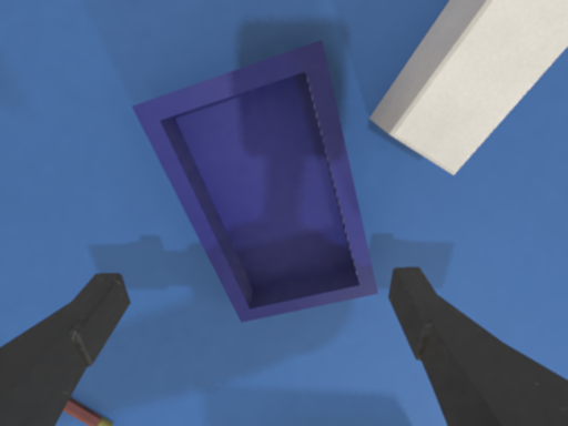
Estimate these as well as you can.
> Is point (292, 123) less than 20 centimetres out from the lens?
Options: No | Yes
Yes
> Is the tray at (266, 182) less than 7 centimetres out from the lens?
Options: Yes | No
No
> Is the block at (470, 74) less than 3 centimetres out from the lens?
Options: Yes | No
No
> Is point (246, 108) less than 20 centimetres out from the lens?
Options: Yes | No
Yes
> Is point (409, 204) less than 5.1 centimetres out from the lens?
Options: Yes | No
No
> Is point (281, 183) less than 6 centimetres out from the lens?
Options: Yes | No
No
